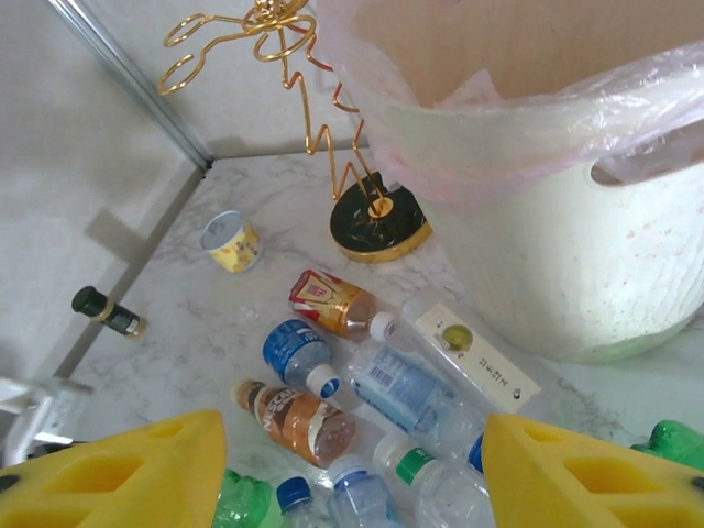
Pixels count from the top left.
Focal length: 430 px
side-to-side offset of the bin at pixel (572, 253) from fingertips 12.4 cm right
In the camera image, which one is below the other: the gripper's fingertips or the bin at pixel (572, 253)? The gripper's fingertips
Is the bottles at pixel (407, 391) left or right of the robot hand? Right
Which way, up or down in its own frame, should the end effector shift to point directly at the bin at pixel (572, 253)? Down
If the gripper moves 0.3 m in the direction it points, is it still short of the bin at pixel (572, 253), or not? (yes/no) No
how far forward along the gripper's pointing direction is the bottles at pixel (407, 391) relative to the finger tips Approximately 23.4 cm
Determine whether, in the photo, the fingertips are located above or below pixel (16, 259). Below
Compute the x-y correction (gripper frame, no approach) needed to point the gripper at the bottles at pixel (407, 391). 4.6 cm right, 18.8 cm down
